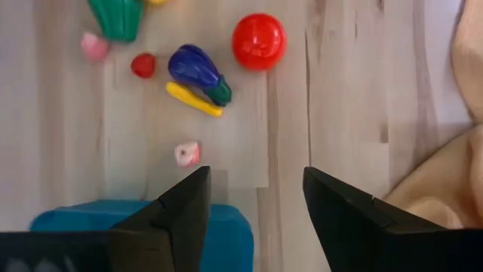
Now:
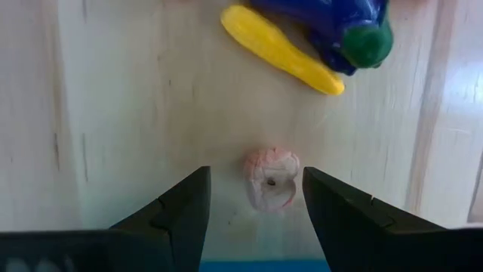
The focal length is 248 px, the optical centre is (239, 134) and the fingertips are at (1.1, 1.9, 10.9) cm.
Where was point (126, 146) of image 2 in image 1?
[127, 142]
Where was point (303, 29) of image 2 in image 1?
[201, 89]
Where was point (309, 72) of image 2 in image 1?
[203, 106]
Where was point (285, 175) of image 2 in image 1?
[189, 149]
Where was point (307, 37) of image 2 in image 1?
[204, 92]
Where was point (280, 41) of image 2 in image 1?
[189, 95]
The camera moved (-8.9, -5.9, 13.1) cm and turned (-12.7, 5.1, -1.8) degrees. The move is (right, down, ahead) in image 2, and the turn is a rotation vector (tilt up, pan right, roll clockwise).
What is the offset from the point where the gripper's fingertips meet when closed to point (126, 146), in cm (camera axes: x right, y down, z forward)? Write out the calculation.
Match in image 1: (127, 142)
Lens distortion: small
Without the rotation = (127, 142) rotated by (12.7, -5.1, 1.8) degrees = (97, 81)
Shift in y = 81 − 146 = -65 px
Pixels from centre = 81 − 134 = -53 px
Depth = (focal length × move down − pixels from centre × move ahead) / shift = (248 × (-5.9) − (-53) × 13.1) / (-65) = (-1463.2 − (-694.3)) / (-65) = -768.9 / (-65) = 11.8 cm
Right of the camera = (x − centre x) × depth / focal length = (126 − 239) × 11.8 / 248 = -5.4 cm
Down from the camera = (y − centre y) × depth / focal length = (146 − 134) × 11.8 / 248 = 0.6 cm
From the fingertips = (right, down, depth) − fingertips = (-5.4, 0.6, 11.8) − (1.1, 1.9, 10.9) = (-6.5, -1.3, 0.9) cm
If I closed now, would that point be between the fingertips? no
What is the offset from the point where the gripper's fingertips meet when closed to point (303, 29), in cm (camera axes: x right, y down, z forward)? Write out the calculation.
Match in image 1: (201, 89)
Lens distortion: small
Without the rotation = (201, 89) rotated by (12.7, -5.1, 1.8) degrees = (177, 26)
Shift in x = 177 − 303 = -126 px
Pixels from centre = 177 − 239 = -62 px
Depth = (focal length × move right − pixels from centre × move ahead) / shift = (248 × (-8.9) − (-62) × 13.1) / (-126) = (-2207.2 − (-812.2)) / (-126) = -1395 / (-126) = 11.1 cm
Right of the camera = (x − centre x) × depth / focal length = (303 − 239) × 11.1 / 248 = 2.9 cm
Down from the camera = (y − centre y) × depth / focal length = (29 − 134) × 11.1 / 248 = -4.7 cm
From the fingertips = (right, down, depth) − fingertips = (2.9, -4.7, 11.1) − (1.1, 1.9, 10.9) = (1.8, -6.6, 0.2) cm
If I closed now, would that point be between the fingertips? no
